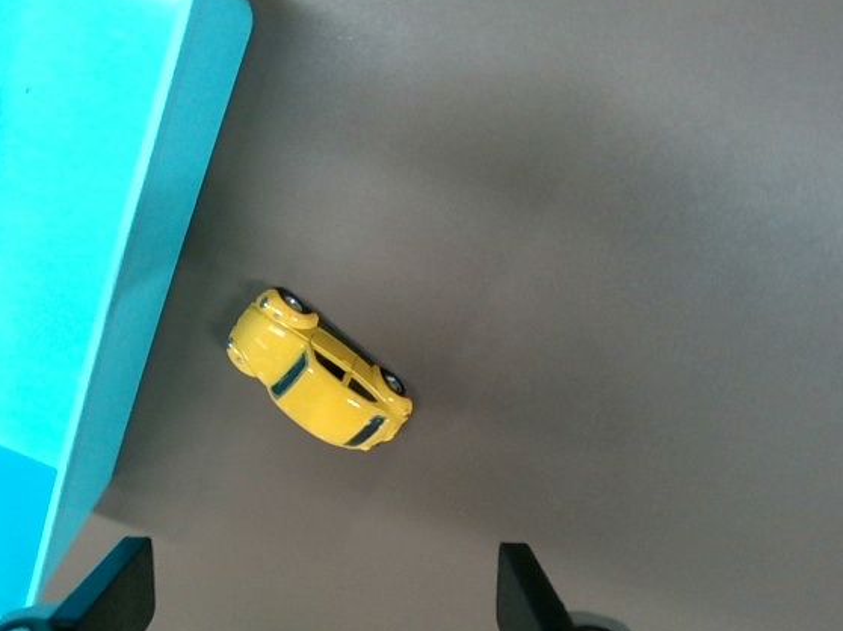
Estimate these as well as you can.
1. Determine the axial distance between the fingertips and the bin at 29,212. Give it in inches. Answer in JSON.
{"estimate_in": 5.9}
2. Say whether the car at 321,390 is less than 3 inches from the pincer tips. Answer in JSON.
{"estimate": false}
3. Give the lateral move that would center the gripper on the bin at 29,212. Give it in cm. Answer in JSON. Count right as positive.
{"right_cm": -16.5}
